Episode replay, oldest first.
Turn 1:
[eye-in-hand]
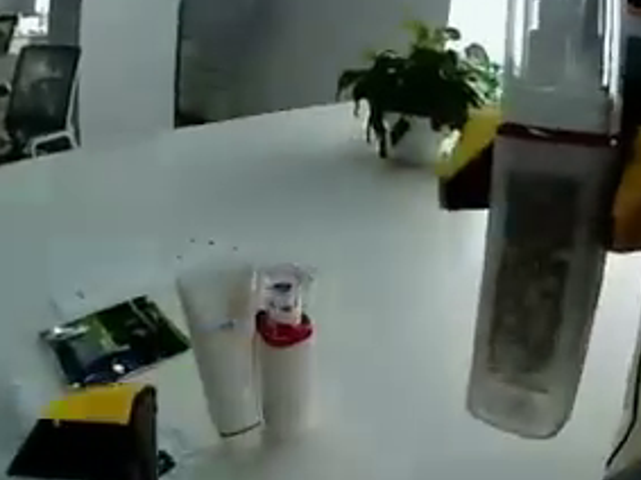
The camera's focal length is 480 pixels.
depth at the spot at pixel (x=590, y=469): 36.1 cm.
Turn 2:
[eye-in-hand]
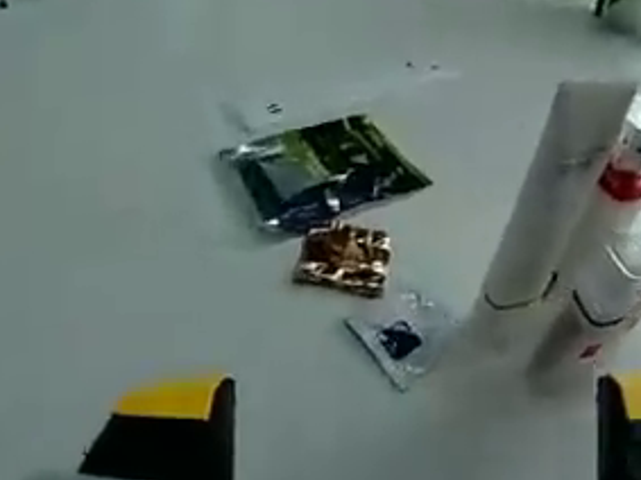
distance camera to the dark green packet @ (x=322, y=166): 41.5 cm.
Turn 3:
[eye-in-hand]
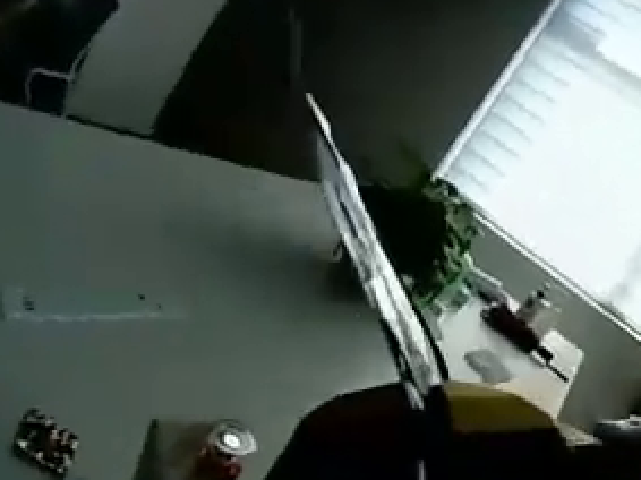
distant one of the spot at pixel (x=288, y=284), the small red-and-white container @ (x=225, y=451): The spot at pixel (x=288, y=284).
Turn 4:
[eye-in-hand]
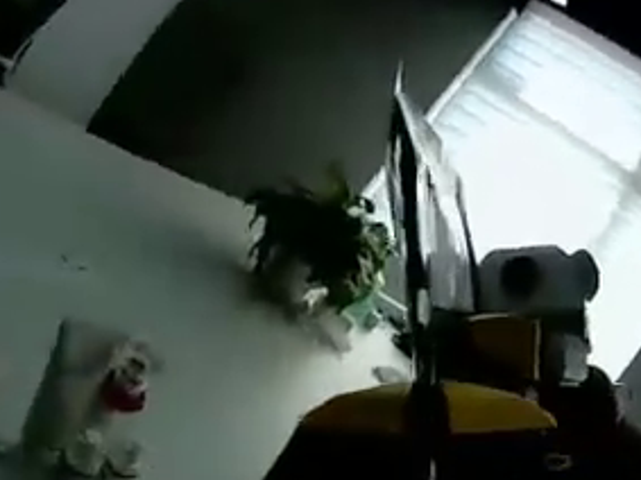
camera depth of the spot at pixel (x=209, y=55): 337.9 cm.
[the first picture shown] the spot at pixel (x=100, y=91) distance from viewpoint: 263.6 cm.
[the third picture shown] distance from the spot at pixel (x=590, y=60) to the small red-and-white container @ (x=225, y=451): 265.3 cm.
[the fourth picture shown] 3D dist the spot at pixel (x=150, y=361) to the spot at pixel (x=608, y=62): 286.9 cm.
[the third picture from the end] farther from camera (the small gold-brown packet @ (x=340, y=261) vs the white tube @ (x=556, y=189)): The small gold-brown packet.
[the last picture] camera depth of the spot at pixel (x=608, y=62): 229.2 cm.
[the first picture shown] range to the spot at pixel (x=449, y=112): 100.5 cm.
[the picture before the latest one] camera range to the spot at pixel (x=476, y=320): 148.7 cm.
